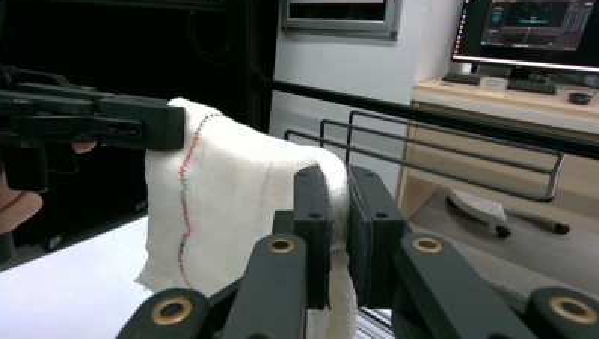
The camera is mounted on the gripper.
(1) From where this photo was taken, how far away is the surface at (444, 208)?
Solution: 191 cm
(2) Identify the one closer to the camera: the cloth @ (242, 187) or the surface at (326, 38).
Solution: The cloth @ (242, 187)
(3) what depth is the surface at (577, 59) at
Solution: 132 cm
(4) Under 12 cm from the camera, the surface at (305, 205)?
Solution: Yep
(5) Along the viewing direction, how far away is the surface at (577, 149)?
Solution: 83 cm
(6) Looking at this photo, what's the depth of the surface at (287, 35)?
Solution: 170 cm
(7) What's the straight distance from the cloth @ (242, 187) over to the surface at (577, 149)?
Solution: 102 cm
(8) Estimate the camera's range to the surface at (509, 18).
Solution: 143 cm
